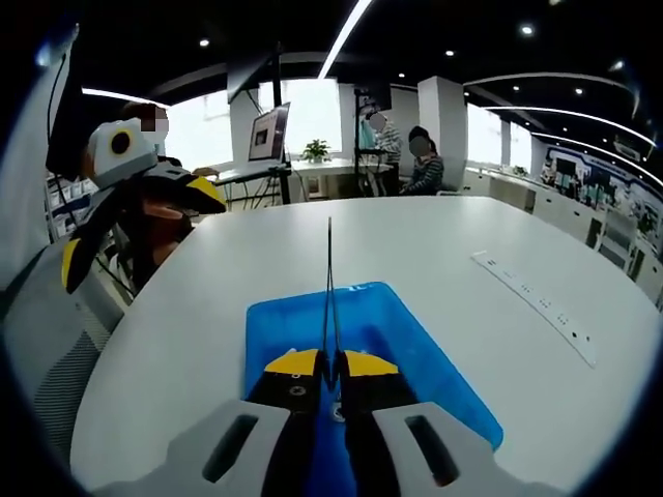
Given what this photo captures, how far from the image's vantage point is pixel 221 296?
0.26 metres

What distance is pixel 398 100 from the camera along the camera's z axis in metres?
3.63

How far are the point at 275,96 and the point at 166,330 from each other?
922 millimetres

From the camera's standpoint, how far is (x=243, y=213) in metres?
0.62

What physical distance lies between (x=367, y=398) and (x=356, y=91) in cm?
209.8

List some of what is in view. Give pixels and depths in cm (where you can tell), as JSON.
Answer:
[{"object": "tweezers", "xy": [328, 281]}, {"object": "table", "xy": [404, 223], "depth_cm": 48.5}, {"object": "container", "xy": [271, 343], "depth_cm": 17.4}]

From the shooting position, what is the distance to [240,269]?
32.0cm

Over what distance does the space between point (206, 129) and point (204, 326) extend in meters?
4.74

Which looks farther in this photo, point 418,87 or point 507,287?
point 418,87

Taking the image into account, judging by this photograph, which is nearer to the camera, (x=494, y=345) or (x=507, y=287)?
(x=494, y=345)

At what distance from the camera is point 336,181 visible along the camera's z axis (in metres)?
2.67

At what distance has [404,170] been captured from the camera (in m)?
2.99

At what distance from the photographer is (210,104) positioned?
3.17m

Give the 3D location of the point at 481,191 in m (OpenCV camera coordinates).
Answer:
(2.039, -0.851, 2.421)

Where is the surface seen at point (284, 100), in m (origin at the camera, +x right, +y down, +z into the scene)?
(-0.934, -2.937, 3.416)

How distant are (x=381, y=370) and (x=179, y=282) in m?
0.33

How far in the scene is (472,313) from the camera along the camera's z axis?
0.691ft
